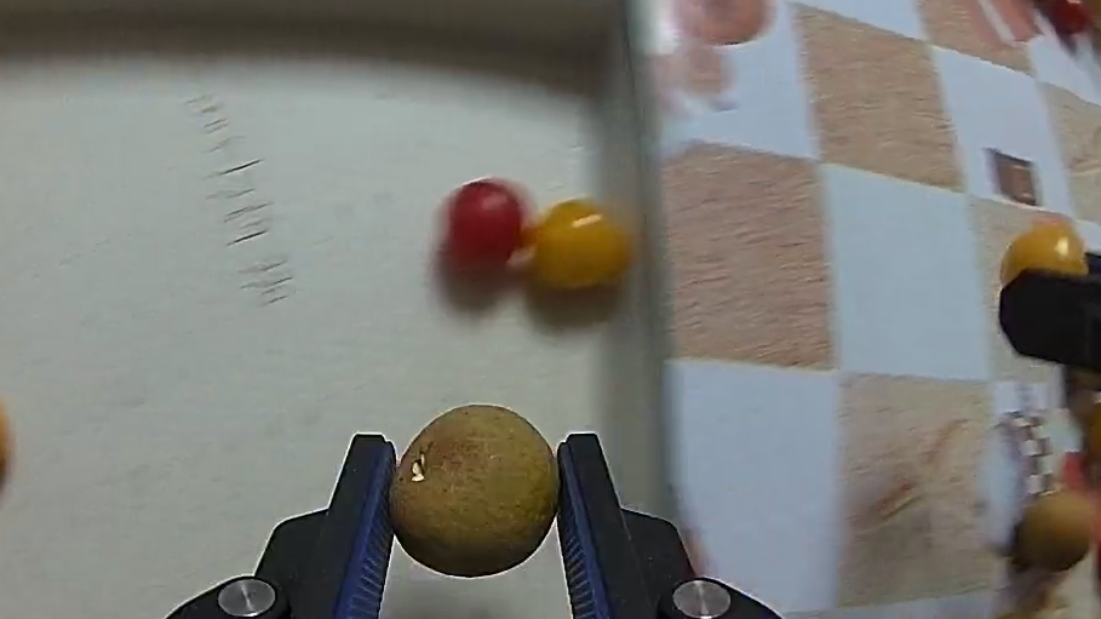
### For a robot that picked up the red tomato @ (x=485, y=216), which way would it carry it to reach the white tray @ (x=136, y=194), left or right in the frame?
Left.

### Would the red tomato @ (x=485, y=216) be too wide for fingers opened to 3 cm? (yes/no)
No.

